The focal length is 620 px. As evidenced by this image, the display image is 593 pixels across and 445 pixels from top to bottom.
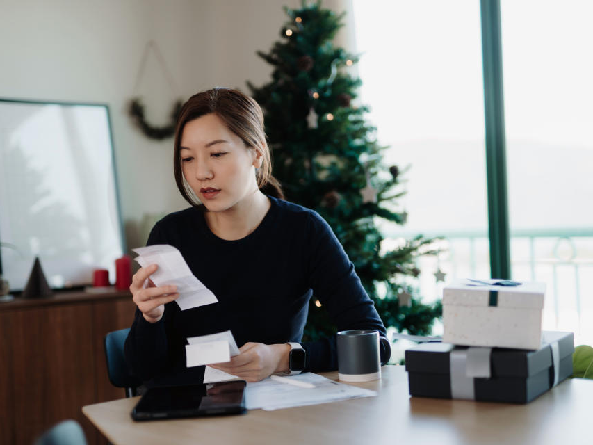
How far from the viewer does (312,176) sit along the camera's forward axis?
276cm

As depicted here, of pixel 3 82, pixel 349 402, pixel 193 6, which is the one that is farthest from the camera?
pixel 193 6

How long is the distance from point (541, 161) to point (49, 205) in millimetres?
2791

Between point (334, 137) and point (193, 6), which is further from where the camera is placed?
point (193, 6)

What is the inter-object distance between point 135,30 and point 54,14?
0.48 m

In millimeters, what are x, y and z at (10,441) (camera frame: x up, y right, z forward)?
(-923, -1209, 2570)

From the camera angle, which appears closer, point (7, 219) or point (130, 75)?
point (7, 219)

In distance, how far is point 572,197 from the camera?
12.0ft

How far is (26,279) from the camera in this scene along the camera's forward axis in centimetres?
300

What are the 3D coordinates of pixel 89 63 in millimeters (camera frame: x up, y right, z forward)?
(885, -1154, 3402)

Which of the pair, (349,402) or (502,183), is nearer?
(349,402)

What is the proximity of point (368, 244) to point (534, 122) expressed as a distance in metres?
1.30

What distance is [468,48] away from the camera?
328cm

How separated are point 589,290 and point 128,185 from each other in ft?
9.29

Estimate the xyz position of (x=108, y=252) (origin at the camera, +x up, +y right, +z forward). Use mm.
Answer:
(-159, -1016, 3296)

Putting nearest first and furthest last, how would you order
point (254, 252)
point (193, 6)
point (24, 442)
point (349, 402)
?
point (349, 402) → point (254, 252) → point (24, 442) → point (193, 6)

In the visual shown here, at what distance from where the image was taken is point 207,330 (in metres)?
1.56

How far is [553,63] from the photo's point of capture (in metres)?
3.30

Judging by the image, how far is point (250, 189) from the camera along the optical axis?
1.62m

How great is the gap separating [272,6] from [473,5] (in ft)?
4.00

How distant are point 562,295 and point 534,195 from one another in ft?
2.31

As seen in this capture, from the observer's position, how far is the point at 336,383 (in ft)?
4.16

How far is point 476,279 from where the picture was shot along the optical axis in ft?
4.22
